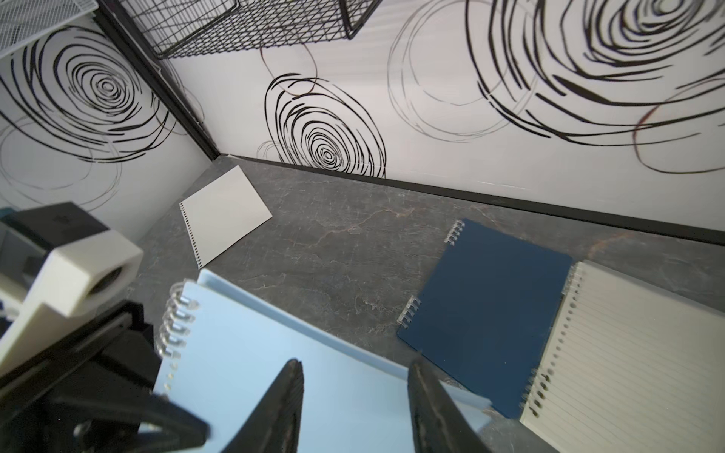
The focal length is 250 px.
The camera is 37.0 centimetres above the work surface.
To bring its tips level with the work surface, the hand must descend 26.7 centimetres.
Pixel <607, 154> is 8.0 centimetres above the work surface.
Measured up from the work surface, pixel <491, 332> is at 0.0 centimetres.
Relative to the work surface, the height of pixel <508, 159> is 5.4 centimetres.
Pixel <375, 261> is 0.0 centimetres above the work surface.
